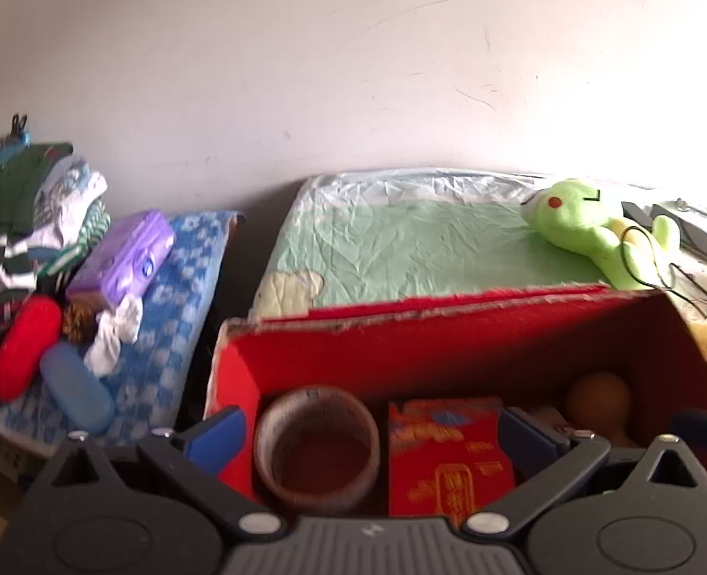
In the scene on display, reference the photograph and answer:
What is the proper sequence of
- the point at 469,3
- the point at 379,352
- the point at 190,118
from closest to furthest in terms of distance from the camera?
the point at 379,352, the point at 469,3, the point at 190,118

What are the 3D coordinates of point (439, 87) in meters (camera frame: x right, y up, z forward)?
(0.120, 0.292, 0.500)

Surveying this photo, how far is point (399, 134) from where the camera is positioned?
558mm

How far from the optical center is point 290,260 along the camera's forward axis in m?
0.46

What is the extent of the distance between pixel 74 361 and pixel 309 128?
1.510 feet

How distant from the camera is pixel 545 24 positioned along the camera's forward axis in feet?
1.32

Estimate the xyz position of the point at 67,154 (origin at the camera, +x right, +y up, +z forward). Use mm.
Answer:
(-469, 225, 480)

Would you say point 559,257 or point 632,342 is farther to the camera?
point 559,257

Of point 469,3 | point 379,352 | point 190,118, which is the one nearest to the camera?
point 379,352

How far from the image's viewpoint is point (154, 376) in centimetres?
36.9

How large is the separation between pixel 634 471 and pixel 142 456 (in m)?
0.12

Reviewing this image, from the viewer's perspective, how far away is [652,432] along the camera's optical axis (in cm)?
21.0

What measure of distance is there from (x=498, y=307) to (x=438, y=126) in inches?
16.62

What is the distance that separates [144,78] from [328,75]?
0.31 meters

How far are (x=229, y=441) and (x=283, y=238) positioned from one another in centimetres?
39.8

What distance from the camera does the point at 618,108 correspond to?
462mm

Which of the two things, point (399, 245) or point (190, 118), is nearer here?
point (399, 245)

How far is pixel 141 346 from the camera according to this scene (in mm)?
400

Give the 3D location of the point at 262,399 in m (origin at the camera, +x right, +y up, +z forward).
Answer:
(-0.066, -0.079, 0.265)

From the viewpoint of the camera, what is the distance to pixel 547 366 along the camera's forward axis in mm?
252

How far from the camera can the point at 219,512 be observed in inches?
2.32

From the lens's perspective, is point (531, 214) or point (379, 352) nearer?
point (379, 352)

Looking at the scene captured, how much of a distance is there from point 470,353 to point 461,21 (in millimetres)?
454
